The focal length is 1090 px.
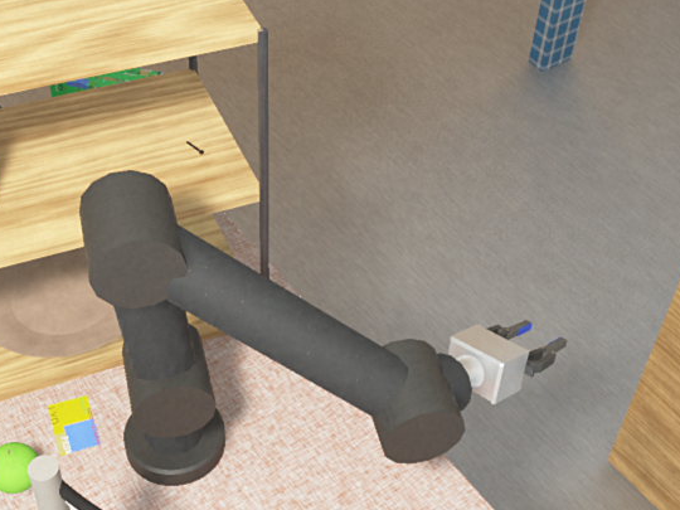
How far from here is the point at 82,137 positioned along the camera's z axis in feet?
4.812

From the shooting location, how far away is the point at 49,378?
58.61 inches

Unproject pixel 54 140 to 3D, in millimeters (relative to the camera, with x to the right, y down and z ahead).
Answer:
(-378, -152, 1461)

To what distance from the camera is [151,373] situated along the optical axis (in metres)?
1.266

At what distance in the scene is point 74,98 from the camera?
1.524m

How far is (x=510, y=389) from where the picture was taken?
1.358 metres

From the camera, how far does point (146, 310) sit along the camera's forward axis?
118.4 cm

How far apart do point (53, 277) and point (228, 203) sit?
0.367m

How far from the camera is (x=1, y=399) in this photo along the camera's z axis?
1.475m

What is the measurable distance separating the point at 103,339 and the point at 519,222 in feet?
4.820

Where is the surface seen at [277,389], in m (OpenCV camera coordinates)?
(-0.087, 0.187, 1.510)

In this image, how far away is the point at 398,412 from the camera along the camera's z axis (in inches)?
47.40
